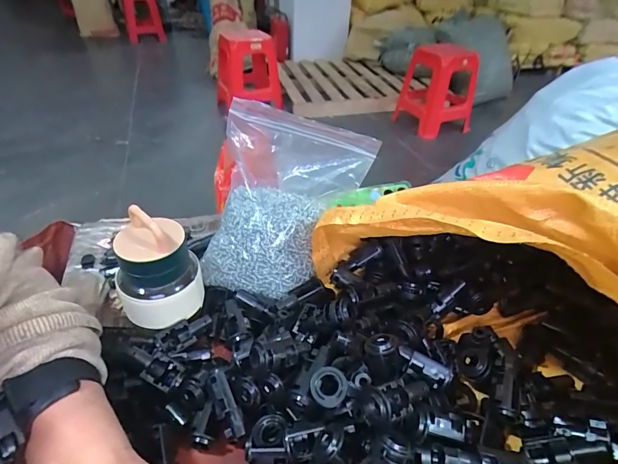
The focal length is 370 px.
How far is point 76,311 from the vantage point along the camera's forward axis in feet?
0.92

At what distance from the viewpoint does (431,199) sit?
325 millimetres

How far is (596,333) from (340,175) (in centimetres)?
31.2

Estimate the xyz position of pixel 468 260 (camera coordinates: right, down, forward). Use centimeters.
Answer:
(18.2, 3.3, 42.7)

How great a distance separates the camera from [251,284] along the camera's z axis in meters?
0.39

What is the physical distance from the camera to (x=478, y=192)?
0.971 ft

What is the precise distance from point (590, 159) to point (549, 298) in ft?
0.54

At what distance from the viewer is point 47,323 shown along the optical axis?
26.3cm

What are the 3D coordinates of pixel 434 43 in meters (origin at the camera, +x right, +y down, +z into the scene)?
(0.788, -1.185, 2.337)

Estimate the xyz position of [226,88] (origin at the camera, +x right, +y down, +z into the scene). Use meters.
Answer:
(-0.586, -1.021, 2.654)

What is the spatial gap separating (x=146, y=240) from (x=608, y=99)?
2.976 feet

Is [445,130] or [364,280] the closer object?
[364,280]

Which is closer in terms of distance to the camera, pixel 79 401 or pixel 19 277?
pixel 79 401

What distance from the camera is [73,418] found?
229 mm

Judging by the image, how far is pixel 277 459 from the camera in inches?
11.30

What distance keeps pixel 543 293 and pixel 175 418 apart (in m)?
0.41

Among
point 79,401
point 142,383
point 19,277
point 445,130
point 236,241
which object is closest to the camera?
point 79,401

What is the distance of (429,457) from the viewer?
259 millimetres

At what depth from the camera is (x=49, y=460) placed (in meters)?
0.22

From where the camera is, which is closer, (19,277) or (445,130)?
(19,277)

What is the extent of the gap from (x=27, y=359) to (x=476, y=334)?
350mm

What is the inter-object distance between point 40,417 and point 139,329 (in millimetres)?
136

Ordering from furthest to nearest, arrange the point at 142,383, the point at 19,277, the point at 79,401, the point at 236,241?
1. the point at 236,241
2. the point at 142,383
3. the point at 19,277
4. the point at 79,401
